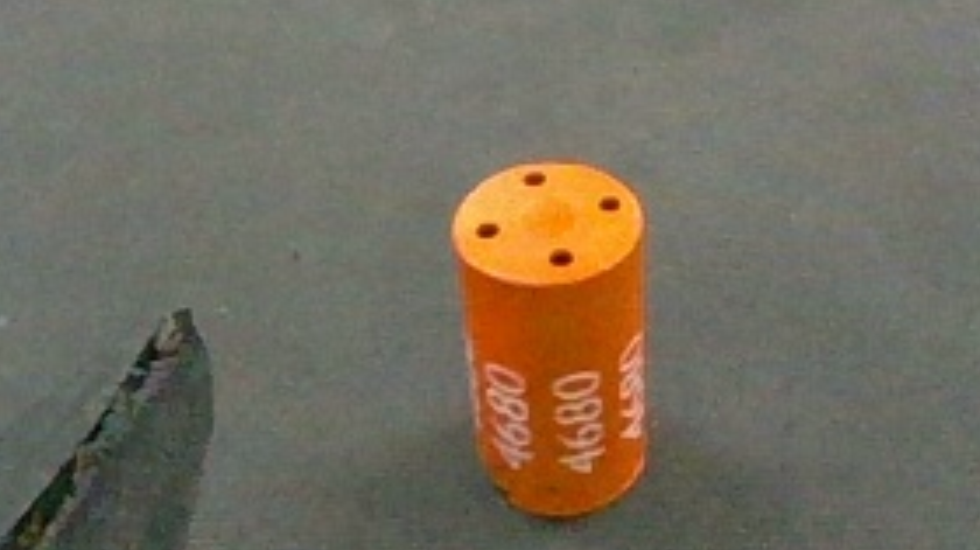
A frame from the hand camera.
Measured side to side, is the orange cap located at (547, 338) larger than 8 centimetres? True or false?
False
what length is the orange cap located at (547, 338)
Roughly is fine. Spell it out.
Nine centimetres
